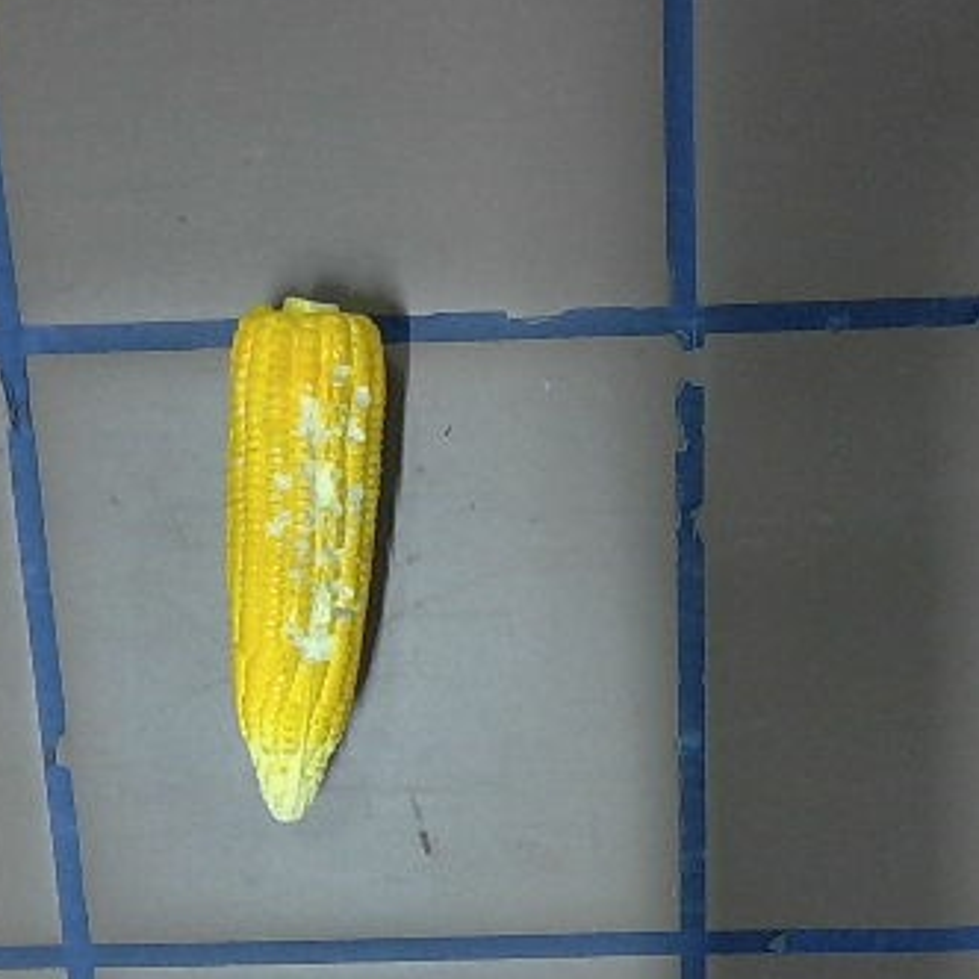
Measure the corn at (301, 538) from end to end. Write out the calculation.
Real size ≈ 17.6 cm
Edge pixels: (292, 821), (310, 302)
Size in pixels = √((310 − 292)² + (821 − 302)²) = 519 px
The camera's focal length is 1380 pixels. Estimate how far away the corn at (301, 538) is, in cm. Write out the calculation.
Depth = focal length × real size / size in pixels = 1380 × 17.6 / 519 = 46.8 cm
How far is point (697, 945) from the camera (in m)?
0.524
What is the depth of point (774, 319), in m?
0.473
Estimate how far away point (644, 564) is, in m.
0.492
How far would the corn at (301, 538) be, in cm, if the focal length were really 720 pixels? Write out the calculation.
Depth = focal length × real size / size in pixels = 720 × 17.6 / 519 = 24.4 cm
